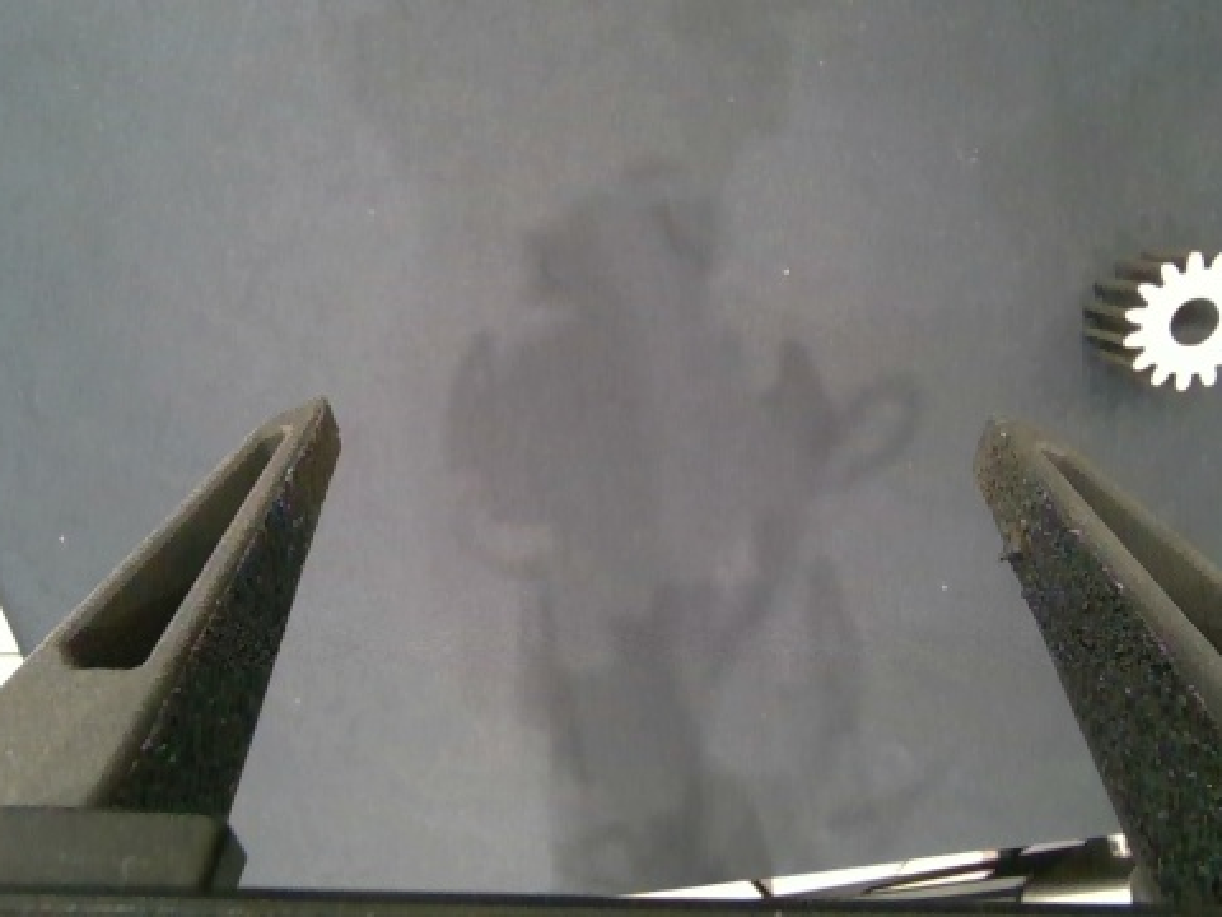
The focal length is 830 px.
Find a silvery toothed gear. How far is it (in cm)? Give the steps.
Position in the image: (1174, 314)
Endpoints: (1176, 255), (1176, 385)
Apparent size = 385 - 255 = 130 px
Actual size ~ 4.1 cm
Distance = focal length * actual size / apparent size = 830 * 4.1 / 130 = 26.2 cm
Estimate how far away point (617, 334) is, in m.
0.287
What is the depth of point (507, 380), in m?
0.293
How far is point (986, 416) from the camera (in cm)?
29.1
